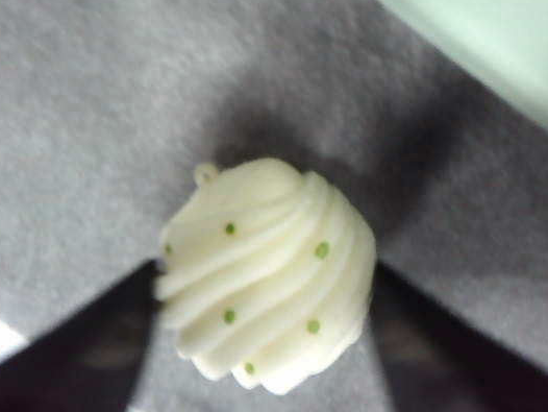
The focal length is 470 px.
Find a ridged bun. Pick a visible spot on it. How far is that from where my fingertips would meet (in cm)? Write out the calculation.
Where the fingertips would meet: at (262, 273), depth: about 12.3 cm
Ridged bun: at (268, 271), depth: about 9.8 cm
Ahead = object depth - fingertip depth = 9.8 - 12.3 = -2.5 cm
Right of the fingertips: about 0.1 cm
Down from the fingertips: about -0.6 cm
Straight-line distance = sqrt(ahead^2 + right^2 + down^2) = sqrt((-2.5)^2 + 0.1^2 + (-0.6)^2) = 2.6 cm
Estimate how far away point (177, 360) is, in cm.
14.2
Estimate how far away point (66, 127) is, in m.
0.123
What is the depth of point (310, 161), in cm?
11.7
